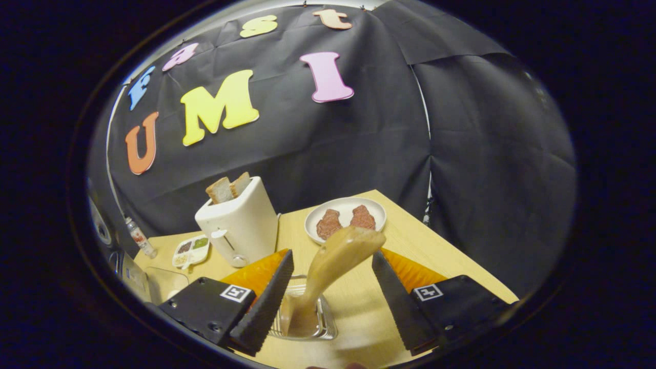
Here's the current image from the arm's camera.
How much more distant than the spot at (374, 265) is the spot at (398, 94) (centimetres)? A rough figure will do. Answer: 47 cm
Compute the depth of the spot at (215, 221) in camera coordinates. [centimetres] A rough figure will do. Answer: 23 cm
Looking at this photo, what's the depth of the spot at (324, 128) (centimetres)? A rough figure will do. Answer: 60 cm
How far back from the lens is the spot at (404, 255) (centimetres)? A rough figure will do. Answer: 27 cm
